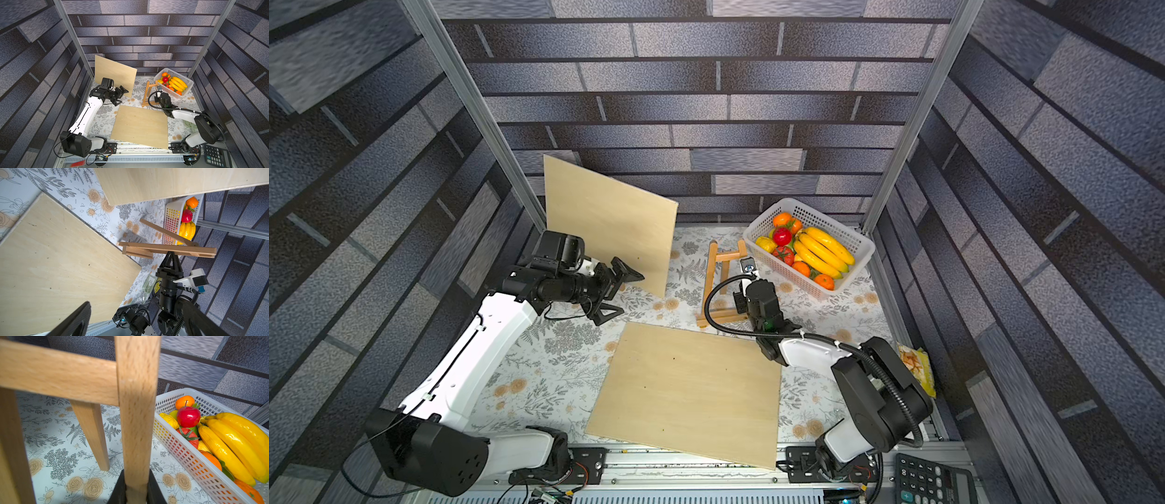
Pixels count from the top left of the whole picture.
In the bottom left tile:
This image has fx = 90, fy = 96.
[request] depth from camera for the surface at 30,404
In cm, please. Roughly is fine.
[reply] about 33 centimetres
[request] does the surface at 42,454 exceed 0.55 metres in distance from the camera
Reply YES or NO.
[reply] NO
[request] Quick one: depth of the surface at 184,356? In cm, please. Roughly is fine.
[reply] about 35 centimetres
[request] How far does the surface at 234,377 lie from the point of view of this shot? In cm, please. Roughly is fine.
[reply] about 36 centimetres
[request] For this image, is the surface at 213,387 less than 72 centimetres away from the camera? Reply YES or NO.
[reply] YES
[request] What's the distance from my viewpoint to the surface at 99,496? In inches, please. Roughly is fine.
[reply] about 8 inches
